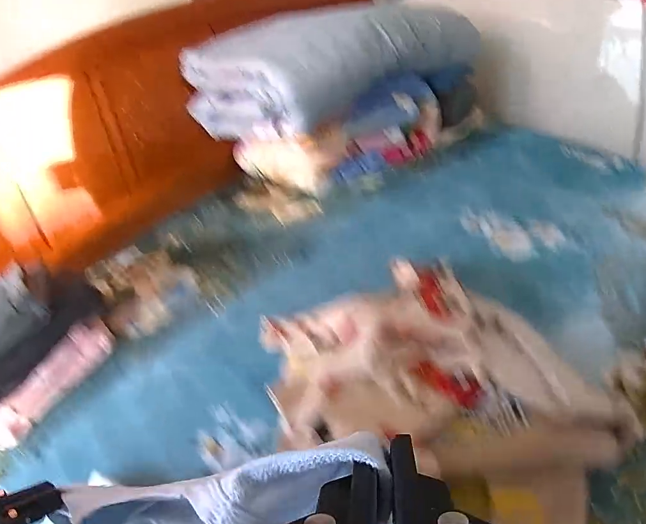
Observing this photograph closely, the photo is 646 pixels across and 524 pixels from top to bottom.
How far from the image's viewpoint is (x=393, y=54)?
0.784 meters

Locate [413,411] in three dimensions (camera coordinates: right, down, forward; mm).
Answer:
(70, 116, 282)

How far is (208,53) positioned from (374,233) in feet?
2.004

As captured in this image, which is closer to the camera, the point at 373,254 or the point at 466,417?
the point at 466,417

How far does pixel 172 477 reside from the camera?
36.9 cm

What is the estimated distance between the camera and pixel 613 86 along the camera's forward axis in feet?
3.017

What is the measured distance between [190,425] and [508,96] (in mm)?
1416

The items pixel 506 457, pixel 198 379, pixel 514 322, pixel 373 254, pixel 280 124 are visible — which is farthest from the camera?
pixel 280 124

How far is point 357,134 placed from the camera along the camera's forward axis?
87.5 cm

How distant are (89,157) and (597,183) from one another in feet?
4.011

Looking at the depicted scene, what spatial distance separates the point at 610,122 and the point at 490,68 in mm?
480

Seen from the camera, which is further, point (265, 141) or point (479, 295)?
point (265, 141)

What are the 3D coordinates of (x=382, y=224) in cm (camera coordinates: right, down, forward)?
(11.0, -7.2, 73.0)

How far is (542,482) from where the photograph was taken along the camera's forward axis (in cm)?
23.4

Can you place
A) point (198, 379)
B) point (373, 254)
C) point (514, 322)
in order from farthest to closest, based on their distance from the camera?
point (373, 254)
point (198, 379)
point (514, 322)

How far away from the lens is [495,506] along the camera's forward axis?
0.231 m

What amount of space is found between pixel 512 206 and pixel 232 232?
584 millimetres

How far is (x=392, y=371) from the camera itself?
30.5 cm

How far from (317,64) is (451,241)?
0.429 meters

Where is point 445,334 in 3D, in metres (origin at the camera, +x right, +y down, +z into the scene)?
(0.106, 0.062, 0.323)

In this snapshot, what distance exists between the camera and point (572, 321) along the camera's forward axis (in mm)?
425

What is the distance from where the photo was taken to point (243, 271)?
699mm
